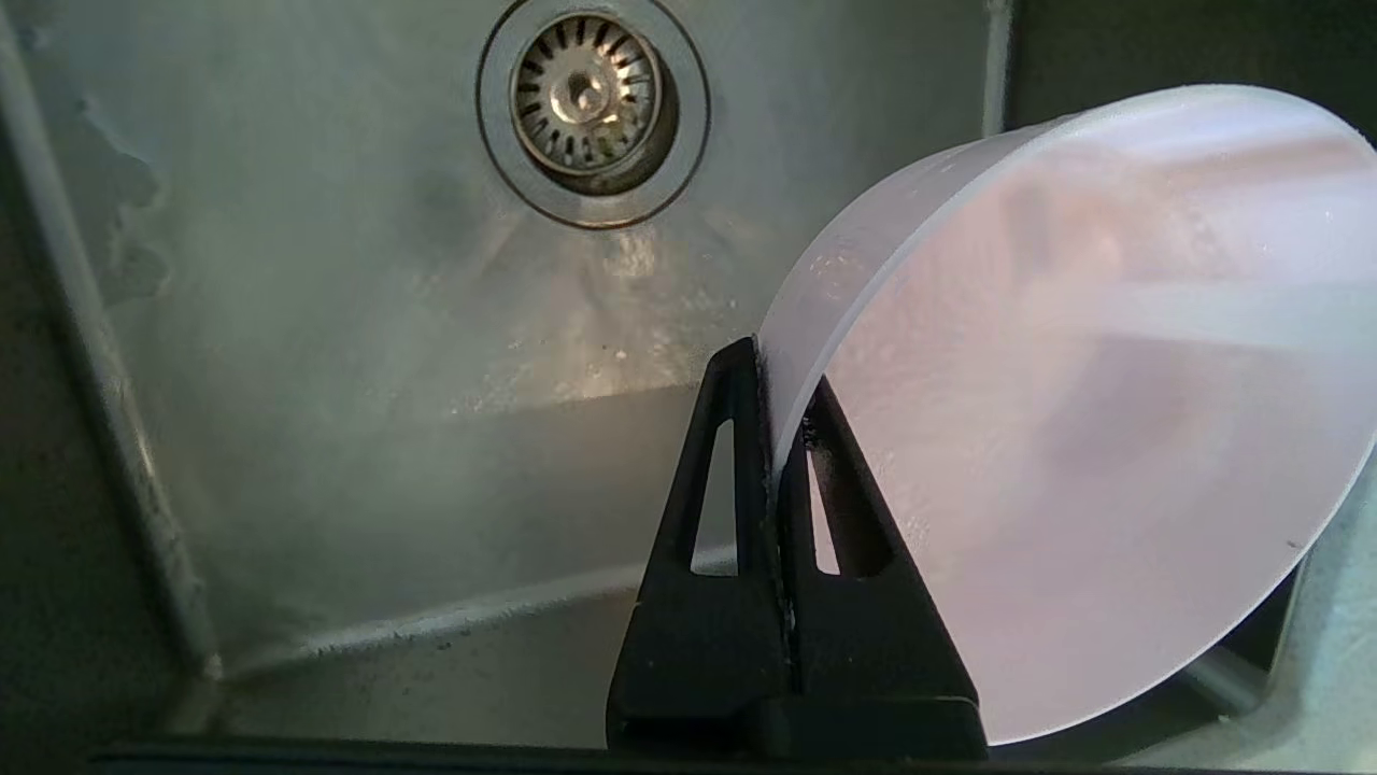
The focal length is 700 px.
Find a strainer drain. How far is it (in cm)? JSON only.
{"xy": [585, 79], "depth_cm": 34.5}
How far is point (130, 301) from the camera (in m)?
0.303
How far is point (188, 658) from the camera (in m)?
0.354
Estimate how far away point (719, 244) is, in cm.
37.8
